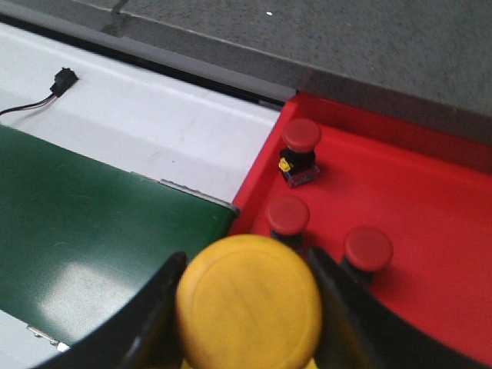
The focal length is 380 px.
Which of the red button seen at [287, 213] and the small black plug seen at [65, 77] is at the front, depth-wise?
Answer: The red button.
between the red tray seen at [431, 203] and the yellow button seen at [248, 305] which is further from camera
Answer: The red tray.
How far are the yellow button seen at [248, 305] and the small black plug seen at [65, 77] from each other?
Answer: Around 51.3 centimeters.
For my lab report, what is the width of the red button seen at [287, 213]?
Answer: Around 3.5 centimeters.
